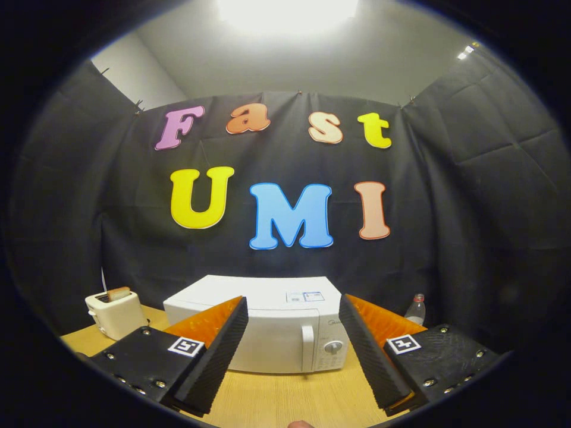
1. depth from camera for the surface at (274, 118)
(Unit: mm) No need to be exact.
886
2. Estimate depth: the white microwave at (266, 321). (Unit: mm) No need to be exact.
304
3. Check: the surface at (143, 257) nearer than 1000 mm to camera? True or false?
true
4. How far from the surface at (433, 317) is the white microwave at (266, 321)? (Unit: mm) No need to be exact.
806
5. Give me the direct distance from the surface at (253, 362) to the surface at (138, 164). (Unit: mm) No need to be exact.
1068
